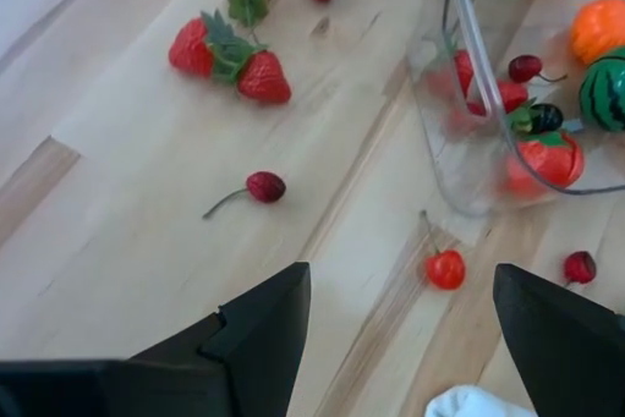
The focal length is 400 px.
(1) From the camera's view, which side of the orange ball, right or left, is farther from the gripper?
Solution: right
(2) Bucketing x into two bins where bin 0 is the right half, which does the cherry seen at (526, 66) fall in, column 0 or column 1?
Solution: column 0
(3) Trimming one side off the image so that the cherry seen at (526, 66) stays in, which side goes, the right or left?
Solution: left
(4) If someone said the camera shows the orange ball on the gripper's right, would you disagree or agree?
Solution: agree
